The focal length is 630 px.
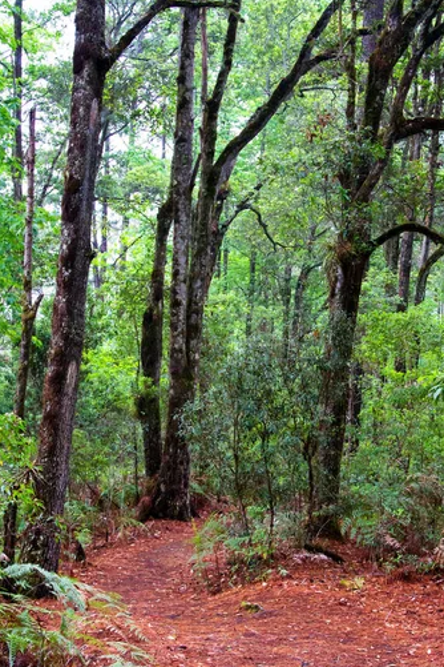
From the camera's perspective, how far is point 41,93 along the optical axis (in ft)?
71.7

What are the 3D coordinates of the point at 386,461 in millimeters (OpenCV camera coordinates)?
(2568, 1996, 9815)

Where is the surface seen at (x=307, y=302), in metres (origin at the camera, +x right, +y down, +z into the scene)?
(3.41, -1.22, 24.95)

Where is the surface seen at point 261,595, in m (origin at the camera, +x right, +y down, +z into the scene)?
(0.46, 3.05, 7.34)

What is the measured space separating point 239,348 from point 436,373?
443 centimetres

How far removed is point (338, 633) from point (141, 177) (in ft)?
68.1

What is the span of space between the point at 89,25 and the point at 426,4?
4998 mm

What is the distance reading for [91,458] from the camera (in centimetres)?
1254

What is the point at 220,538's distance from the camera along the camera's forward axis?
8861 mm

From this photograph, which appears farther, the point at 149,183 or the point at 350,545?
the point at 149,183

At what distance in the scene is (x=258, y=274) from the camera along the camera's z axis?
92.3 ft

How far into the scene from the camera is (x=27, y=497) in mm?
4884

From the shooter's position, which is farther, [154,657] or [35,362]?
[35,362]

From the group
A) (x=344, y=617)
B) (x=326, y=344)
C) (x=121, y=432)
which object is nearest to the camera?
(x=344, y=617)

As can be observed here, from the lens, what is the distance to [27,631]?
3.76m

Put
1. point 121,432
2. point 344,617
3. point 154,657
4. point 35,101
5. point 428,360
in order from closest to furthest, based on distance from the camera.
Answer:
point 154,657 → point 344,617 → point 428,360 → point 121,432 → point 35,101

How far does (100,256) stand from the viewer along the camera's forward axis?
66.1ft

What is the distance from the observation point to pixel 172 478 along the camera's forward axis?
494 inches

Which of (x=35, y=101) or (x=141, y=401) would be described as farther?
(x=35, y=101)

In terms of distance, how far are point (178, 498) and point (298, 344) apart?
569 centimetres

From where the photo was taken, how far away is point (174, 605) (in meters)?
7.83

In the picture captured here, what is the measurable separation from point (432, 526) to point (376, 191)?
5.64 m

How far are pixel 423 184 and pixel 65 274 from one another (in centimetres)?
689
